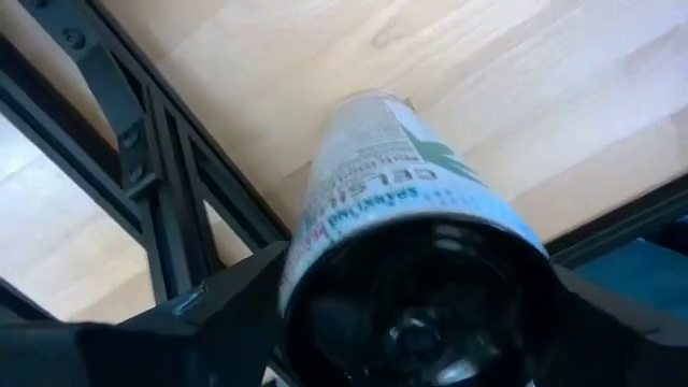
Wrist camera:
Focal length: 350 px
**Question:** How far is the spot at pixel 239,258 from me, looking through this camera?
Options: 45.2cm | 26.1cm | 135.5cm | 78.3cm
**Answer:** 26.1cm

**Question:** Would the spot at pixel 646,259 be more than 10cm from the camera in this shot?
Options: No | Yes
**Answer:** Yes

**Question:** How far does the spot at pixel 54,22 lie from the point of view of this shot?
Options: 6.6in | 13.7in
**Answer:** 6.6in

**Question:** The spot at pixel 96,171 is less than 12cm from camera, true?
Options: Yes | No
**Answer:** No

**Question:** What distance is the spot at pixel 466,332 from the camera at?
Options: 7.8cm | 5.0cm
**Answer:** 7.8cm

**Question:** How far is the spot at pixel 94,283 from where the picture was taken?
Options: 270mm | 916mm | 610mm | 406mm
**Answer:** 270mm

